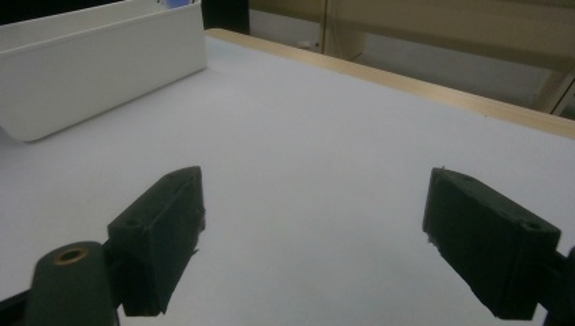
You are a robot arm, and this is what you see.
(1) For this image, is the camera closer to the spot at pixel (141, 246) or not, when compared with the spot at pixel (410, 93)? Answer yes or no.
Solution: Yes
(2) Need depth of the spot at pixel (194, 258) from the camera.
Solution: Around 21.2 centimetres
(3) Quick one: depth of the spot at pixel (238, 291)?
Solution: Around 19.5 centimetres
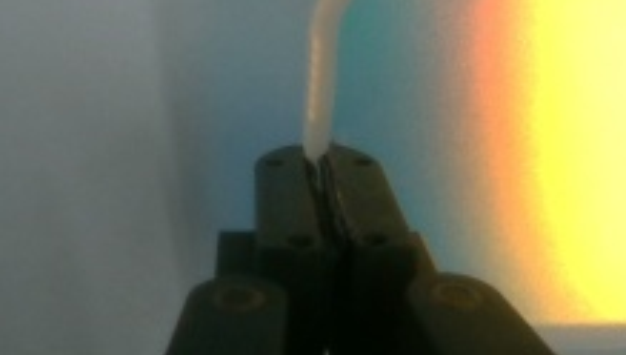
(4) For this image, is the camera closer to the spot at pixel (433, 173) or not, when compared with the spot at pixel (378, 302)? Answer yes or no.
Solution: No
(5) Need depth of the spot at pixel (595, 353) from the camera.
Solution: Around 11.8 centimetres
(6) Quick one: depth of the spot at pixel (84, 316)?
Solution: Around 13.9 centimetres
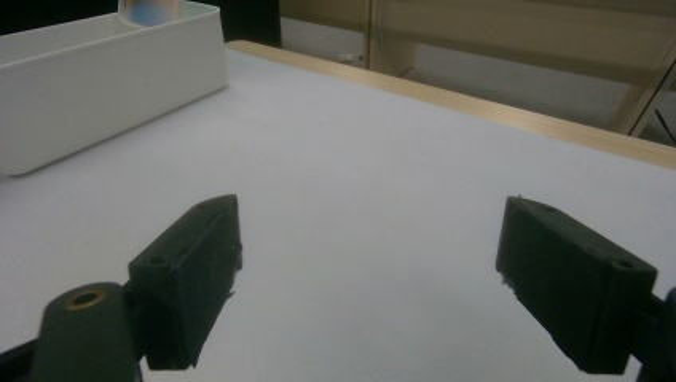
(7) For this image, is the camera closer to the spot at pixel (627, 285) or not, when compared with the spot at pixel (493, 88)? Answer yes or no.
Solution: Yes
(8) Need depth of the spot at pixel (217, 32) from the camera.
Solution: Around 40.2 centimetres
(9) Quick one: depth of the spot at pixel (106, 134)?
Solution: Around 34.9 centimetres
